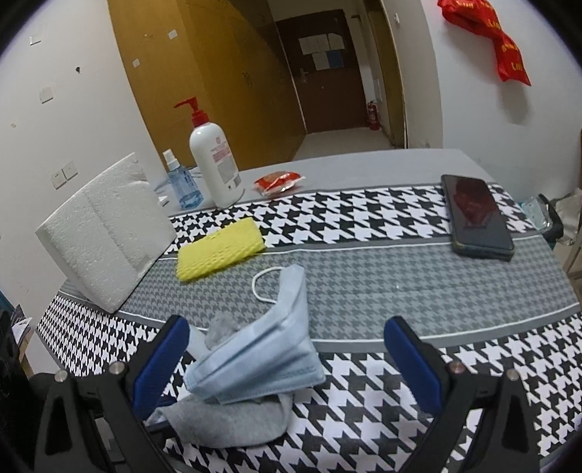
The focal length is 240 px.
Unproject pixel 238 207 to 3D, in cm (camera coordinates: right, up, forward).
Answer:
(-8.6, 4.7, 37.8)

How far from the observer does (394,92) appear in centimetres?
202.9

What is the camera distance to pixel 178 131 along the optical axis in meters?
1.36

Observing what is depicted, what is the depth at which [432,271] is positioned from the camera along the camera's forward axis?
0.19 m

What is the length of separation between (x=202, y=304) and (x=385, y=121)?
3178mm

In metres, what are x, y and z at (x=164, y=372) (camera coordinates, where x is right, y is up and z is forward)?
(-0.052, -0.055, 0.074)

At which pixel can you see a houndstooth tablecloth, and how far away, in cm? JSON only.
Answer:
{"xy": [419, 227], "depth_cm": 23.6}

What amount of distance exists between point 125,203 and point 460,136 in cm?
138.3

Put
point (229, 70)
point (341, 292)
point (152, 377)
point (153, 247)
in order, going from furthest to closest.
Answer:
point (229, 70)
point (153, 247)
point (341, 292)
point (152, 377)

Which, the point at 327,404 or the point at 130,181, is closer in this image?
the point at 327,404

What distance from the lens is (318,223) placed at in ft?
0.94

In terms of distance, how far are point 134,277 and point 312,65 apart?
377.3 cm

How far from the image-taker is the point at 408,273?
0.19 meters

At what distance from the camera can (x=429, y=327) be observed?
14.7 centimetres

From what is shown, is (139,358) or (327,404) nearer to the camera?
(139,358)

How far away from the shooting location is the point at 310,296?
0.20m

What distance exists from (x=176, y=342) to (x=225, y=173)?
0.32 metres

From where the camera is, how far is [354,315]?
0.18 metres
